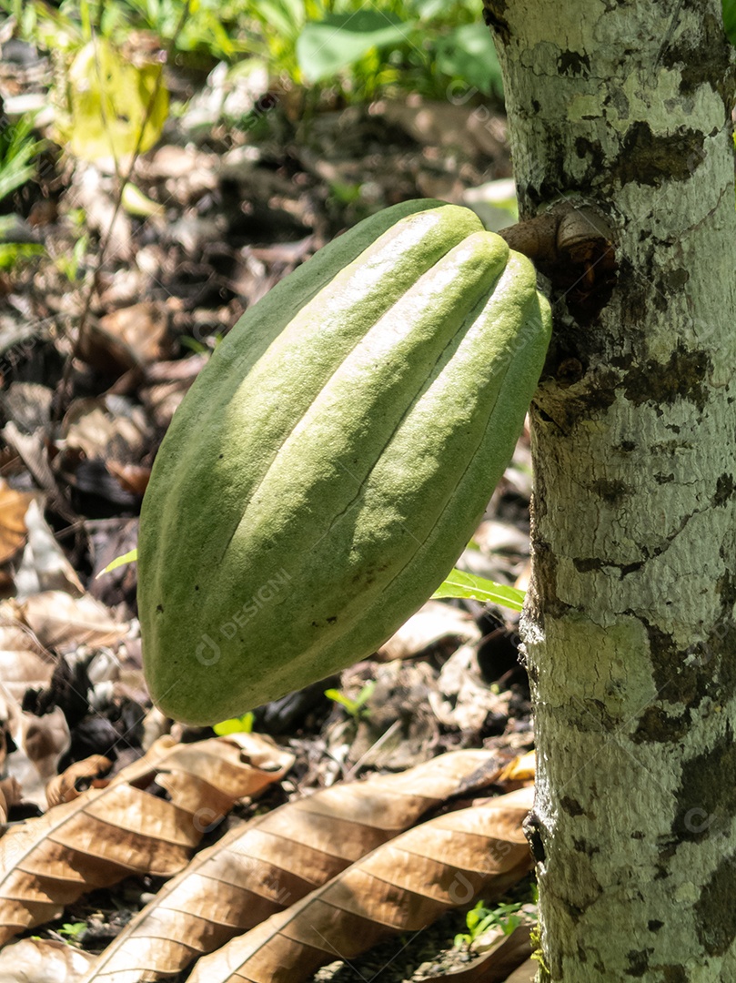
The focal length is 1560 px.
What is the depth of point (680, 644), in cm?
50.8
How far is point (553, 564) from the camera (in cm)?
52.0
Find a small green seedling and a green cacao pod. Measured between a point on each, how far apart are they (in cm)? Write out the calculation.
Small green seedling: pixel (488, 921), depth ≈ 63.6 cm
Green cacao pod: pixel (335, 460), depth ≈ 45.5 cm
Difference across the image ≈ 19.4 cm
Depth difference = 63.6 - 45.5 = 18.1 cm
Total distance = √(difference across the image² + depth difference²) = √(19.4² + 18.1²) = 26.5 cm
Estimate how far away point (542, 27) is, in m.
0.48
